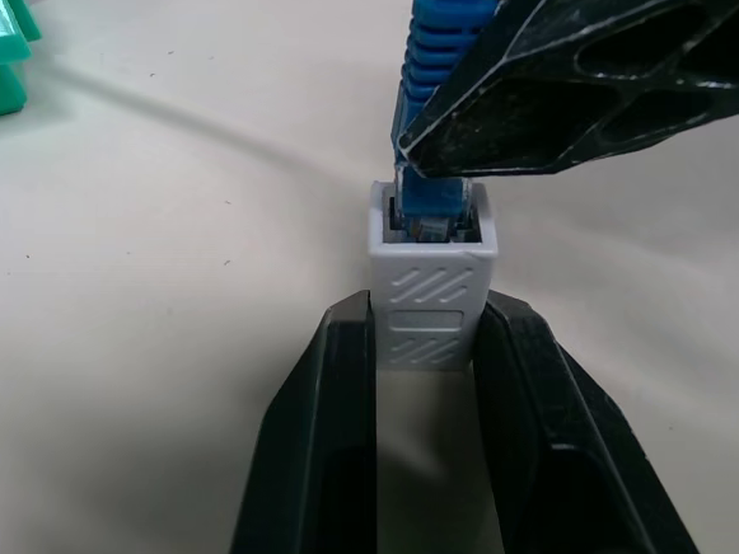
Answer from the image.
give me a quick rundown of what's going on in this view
Two black fingers coming up from the bottom are gripping a white rectangular block with a socket in its top. A blue cable connector sits in that socket, with another black gripper-like part next to it at the upper right. Behind it all is a pale surface with a few dark specks, and a green object is partly visible at the top left.
How far off is the white coupler @ [429, 280] from point [595, 314] (cm)? Number only.
4.3
Which of these two is further from the camera: the white coupler @ [429, 280], point [140, 297]?
point [140, 297]
Calculate the distance from point [439, 209] to point [148, 84]. (Unit: cm) Number only.
13.5
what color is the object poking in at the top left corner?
It's green.
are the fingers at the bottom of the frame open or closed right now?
Closed on the white block.
